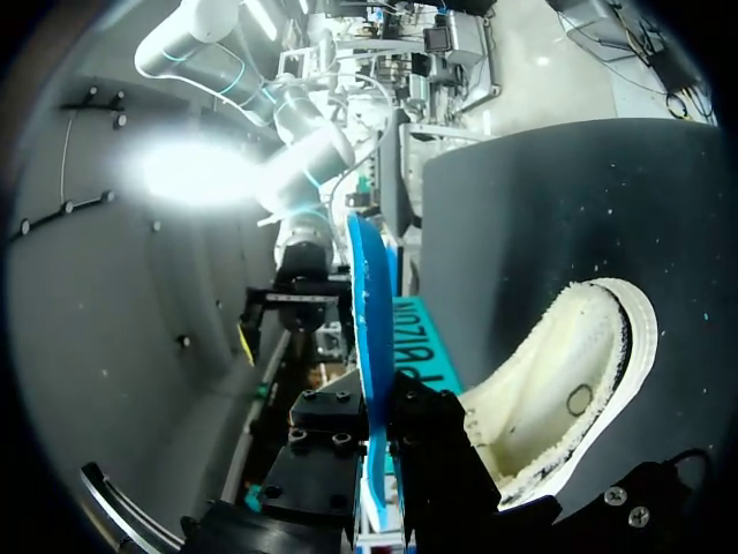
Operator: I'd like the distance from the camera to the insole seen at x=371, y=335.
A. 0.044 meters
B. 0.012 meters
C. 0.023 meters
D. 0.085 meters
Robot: D
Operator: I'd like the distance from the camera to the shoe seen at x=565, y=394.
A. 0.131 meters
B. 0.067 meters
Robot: A
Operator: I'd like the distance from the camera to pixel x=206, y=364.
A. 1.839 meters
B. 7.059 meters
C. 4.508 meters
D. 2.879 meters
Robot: D
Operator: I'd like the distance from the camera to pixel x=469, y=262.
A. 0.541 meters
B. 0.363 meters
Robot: B
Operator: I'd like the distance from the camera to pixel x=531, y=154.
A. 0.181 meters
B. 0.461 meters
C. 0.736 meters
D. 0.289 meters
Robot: A
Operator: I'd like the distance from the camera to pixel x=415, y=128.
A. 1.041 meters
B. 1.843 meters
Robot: A
